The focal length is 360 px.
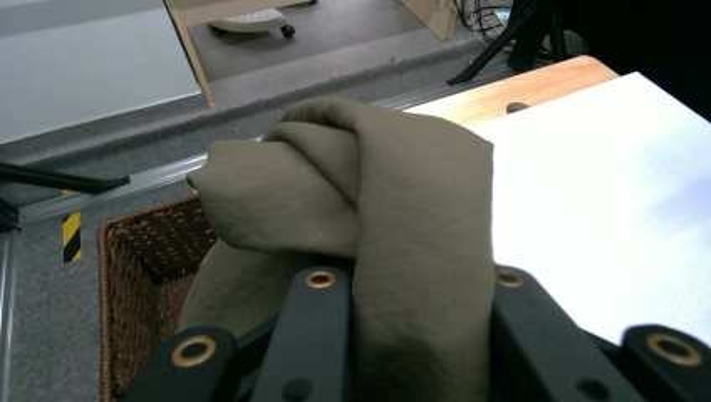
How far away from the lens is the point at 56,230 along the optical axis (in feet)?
3.726

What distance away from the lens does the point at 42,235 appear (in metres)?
1.125

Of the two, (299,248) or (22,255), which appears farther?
(22,255)

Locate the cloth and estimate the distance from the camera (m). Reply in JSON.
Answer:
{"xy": [378, 201], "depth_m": 0.075}

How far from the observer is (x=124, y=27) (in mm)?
1140

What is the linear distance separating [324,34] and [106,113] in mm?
1029

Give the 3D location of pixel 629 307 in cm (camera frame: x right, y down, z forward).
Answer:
(31.5, 12.3, 41.1)

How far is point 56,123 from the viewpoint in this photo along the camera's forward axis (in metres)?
1.263

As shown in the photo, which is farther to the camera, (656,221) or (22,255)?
(22,255)

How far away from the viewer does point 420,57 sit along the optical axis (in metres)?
1.701

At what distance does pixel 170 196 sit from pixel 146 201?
75 mm

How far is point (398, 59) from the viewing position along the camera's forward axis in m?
1.691

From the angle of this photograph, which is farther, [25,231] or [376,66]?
[376,66]

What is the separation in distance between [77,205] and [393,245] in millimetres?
1439

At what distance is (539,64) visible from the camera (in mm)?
1661

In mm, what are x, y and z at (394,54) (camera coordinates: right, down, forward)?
(191, -691, 1713)

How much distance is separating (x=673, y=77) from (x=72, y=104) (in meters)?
2.101

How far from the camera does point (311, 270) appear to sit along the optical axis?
8.2 centimetres
